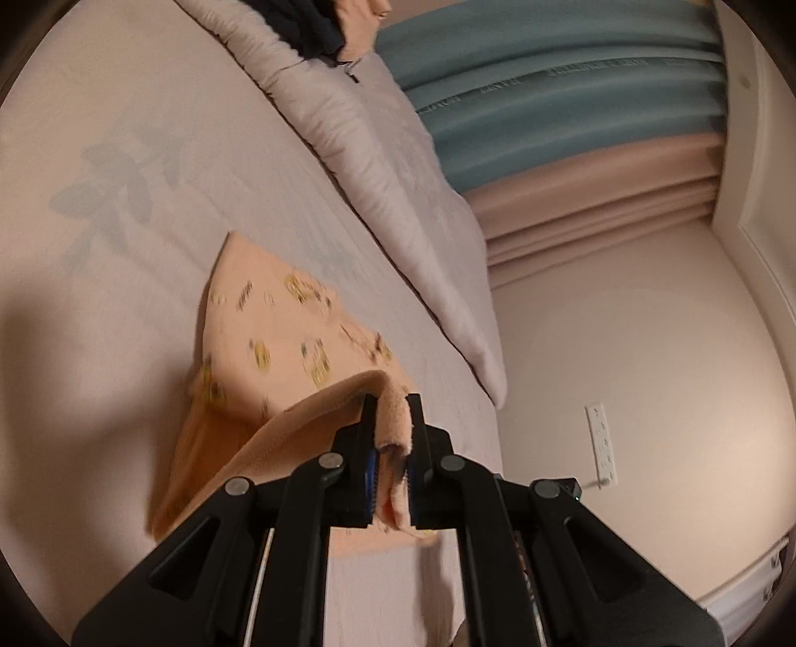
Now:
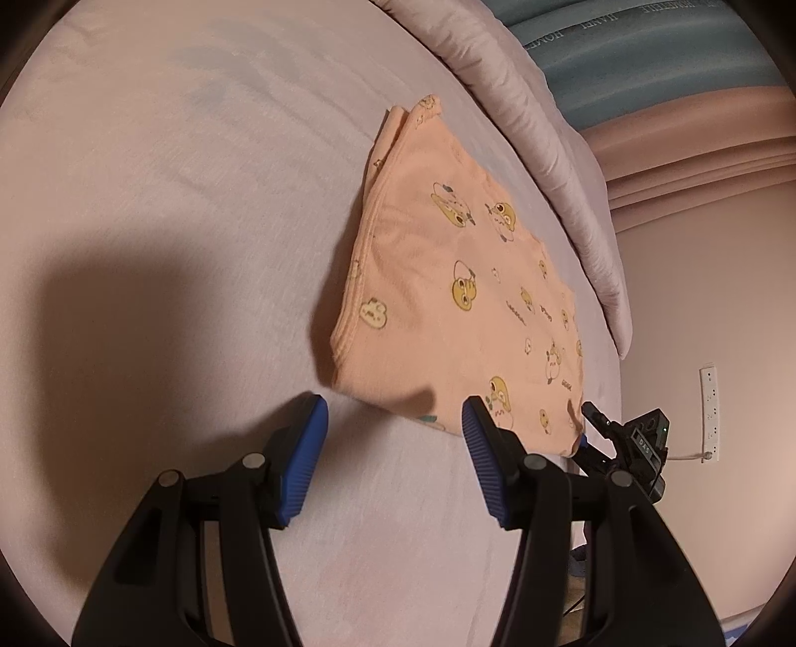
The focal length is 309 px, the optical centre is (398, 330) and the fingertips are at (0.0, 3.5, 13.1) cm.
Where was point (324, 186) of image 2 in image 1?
[162, 331]
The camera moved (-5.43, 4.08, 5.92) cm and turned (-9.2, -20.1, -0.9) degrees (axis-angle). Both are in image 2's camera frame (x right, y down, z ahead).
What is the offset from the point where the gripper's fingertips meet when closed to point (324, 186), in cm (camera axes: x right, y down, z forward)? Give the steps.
In image 1: (162, 331)
Lens distortion: too large to triangulate
Depth by eye ≈ 13.9 cm
Right of the camera ≈ -3.7 cm
Down from the camera ≈ -7.2 cm
From the fingertips = (right, down, depth) - fingertips = (-3.7, -7.2, 13.9) - (0.0, 3.5, 13.1) = (-3.7, -10.7, 0.8) cm
Between the fingers? no
